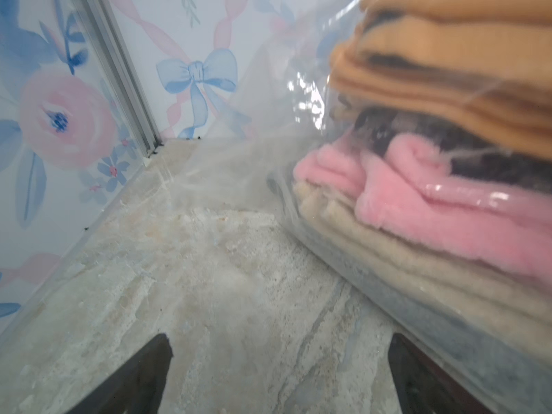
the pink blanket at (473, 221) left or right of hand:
right
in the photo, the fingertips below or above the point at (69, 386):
above
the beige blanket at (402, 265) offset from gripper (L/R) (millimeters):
72 right
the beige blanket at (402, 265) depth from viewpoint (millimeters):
138
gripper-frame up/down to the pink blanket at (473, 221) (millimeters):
31 up
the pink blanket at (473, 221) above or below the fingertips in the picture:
above
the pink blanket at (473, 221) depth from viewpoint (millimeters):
117
